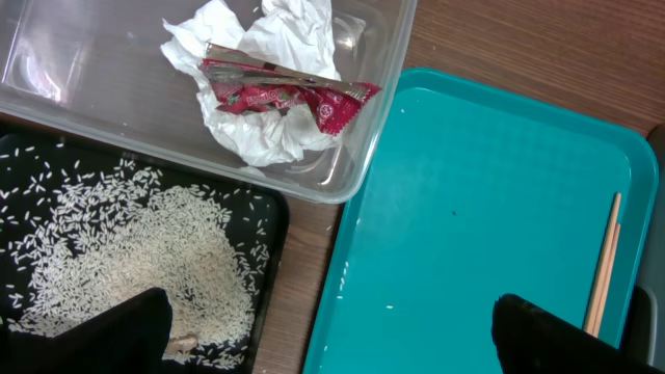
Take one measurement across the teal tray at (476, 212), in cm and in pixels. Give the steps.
Actual size ~ 30.4 cm
Edges: (342, 215), (631, 289)
Size in the image = sqrt((631 - 342)**2 + (289 - 215)**2) = 298 px
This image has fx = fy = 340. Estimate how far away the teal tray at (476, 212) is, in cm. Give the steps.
Distance = focal length * actual size / size in the image = 340 * 30.4 / 298 = 34.7 cm
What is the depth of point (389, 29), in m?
0.323
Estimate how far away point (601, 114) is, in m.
0.351
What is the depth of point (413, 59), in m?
0.329
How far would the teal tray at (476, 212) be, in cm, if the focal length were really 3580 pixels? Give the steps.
Distance = focal length * actual size / size in the image = 3580 * 30.4 / 298 = 365.2 cm
